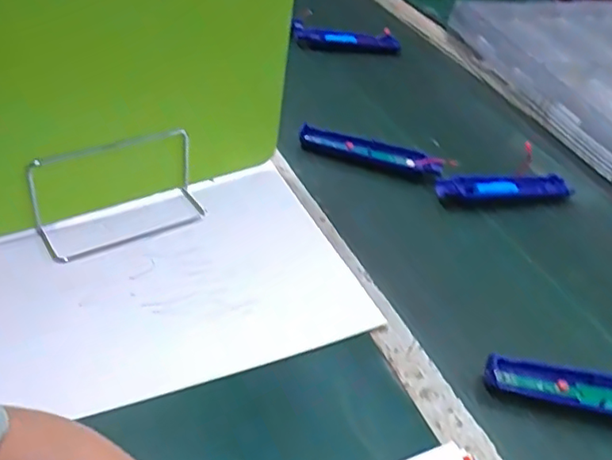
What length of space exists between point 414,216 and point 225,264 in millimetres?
225

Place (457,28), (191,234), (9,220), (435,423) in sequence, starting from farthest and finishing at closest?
(457,28) > (191,234) > (9,220) > (435,423)

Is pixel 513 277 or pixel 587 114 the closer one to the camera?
pixel 513 277

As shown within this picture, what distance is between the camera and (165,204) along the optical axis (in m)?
0.615

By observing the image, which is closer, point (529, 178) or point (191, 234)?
point (191, 234)

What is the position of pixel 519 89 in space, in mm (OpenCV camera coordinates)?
(317, -209, 899)

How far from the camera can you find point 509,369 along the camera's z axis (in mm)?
499

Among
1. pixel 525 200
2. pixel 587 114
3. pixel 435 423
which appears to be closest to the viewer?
pixel 435 423

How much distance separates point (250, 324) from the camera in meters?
0.654

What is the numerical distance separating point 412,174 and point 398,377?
0.300 metres

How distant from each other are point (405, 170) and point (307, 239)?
0.146 metres

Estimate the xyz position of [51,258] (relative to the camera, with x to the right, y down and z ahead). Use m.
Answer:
(-0.225, 0.026, 0.534)

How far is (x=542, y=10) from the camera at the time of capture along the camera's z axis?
1.169 m

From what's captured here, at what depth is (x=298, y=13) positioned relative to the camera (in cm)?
98.7

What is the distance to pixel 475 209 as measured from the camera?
2.254 feet

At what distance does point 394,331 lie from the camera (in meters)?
0.520

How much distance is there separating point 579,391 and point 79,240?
0.447 meters

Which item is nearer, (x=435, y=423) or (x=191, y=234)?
(x=435, y=423)

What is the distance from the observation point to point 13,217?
525mm

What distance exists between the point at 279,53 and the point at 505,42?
0.471 meters

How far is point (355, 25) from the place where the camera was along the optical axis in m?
1.070

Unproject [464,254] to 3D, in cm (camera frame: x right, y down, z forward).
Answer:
(17.7, 2.8, 67.7)

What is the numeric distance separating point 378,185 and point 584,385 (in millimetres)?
326
